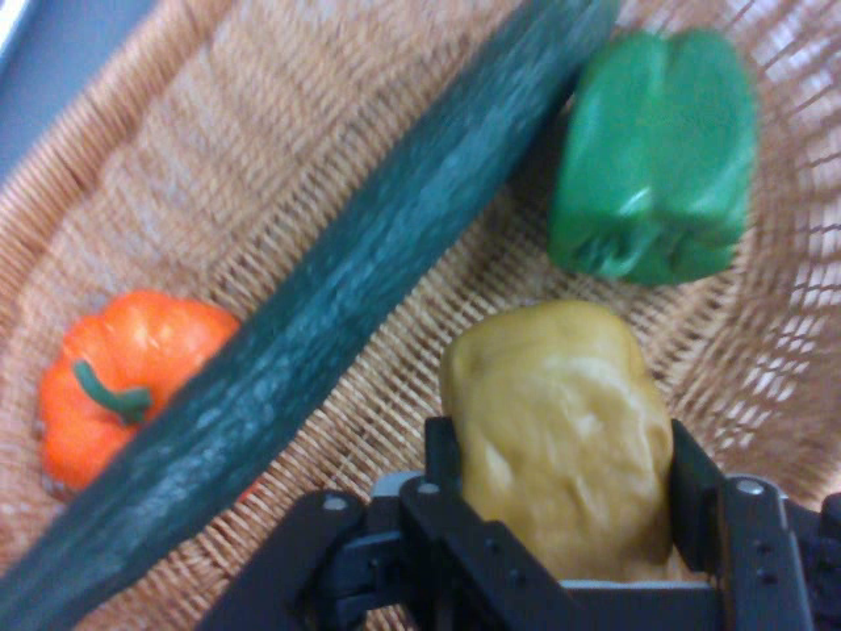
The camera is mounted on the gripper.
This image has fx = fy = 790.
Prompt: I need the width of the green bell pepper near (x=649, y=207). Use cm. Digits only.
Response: 5.7

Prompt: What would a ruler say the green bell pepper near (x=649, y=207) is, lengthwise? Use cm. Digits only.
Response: 8.4

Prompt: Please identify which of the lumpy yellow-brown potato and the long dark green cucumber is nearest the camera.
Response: lumpy yellow-brown potato

